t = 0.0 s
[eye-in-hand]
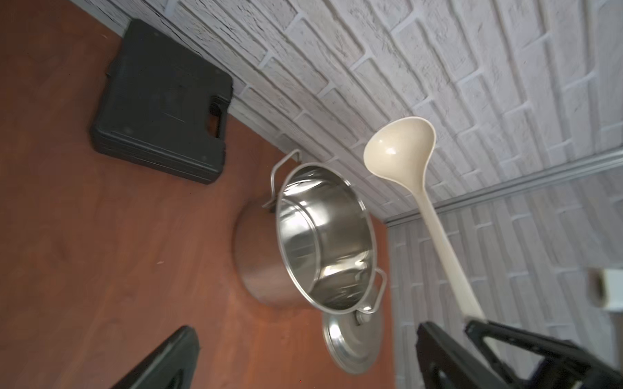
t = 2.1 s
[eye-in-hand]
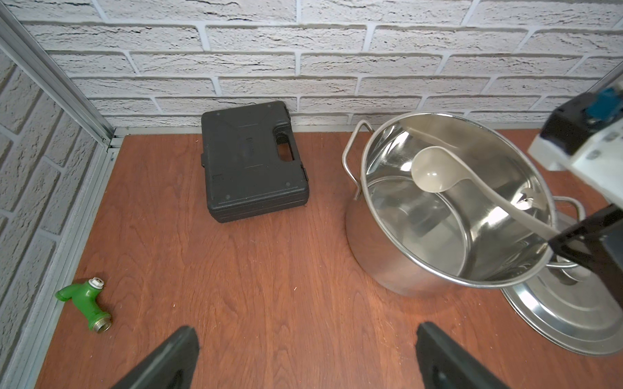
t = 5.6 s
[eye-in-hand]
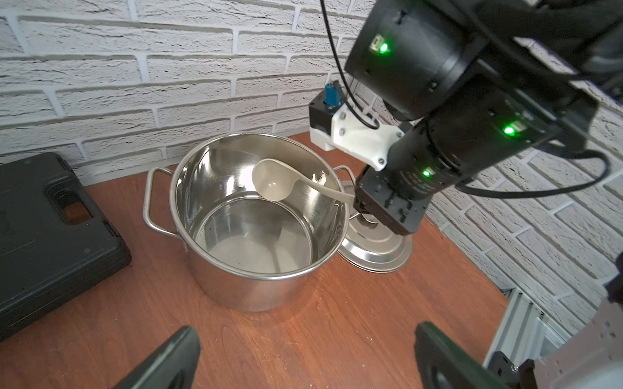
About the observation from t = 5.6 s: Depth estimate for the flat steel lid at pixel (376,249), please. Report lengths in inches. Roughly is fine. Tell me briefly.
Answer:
Approximately 21 inches.
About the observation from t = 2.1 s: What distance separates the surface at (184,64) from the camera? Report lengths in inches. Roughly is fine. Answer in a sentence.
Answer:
It's roughly 18 inches from the lens.
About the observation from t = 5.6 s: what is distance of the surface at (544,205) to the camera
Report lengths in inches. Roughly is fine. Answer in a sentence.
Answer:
The surface at (544,205) sits about 21 inches away.
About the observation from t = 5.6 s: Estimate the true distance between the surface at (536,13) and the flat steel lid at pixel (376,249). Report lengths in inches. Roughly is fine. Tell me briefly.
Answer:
Approximately 18 inches.
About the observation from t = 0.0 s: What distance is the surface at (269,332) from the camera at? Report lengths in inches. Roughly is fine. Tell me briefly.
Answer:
18 inches from the camera.
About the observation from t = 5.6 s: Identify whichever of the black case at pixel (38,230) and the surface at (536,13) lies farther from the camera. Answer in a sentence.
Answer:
My answer is the black case at pixel (38,230).
